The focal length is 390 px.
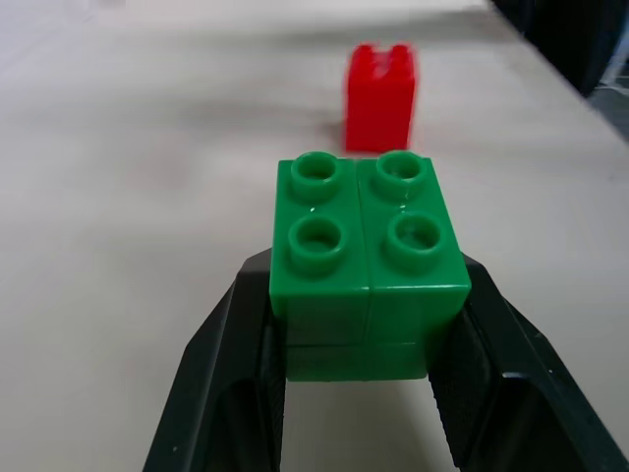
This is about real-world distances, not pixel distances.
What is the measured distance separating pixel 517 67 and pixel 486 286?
0.24m

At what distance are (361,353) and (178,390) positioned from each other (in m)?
0.03

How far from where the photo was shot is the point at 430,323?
0.226ft

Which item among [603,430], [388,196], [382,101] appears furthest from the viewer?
[382,101]

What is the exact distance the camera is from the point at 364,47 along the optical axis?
18.1 cm

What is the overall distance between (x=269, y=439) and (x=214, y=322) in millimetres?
21

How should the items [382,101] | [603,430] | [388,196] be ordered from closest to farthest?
[603,430] → [388,196] → [382,101]

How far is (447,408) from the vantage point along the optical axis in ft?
0.23

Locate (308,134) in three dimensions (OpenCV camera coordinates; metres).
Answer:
(-0.003, -0.053, 0.199)

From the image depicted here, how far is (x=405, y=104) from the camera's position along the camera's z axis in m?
0.17

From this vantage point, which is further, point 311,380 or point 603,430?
point 311,380

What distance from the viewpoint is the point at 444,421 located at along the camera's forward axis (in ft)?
0.24

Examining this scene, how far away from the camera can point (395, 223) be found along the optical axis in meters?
0.07

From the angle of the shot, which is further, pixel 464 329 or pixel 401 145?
pixel 401 145

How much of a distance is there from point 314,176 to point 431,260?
0.102ft

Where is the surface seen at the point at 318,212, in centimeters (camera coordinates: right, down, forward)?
(0.1, -0.5, 7.5)

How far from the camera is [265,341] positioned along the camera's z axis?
61 millimetres

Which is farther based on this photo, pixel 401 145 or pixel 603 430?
pixel 401 145

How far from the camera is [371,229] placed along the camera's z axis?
0.07 m

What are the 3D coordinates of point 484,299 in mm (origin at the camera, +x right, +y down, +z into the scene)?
(30, 11, 68)

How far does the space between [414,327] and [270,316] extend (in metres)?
0.03

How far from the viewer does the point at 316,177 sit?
0.269 feet
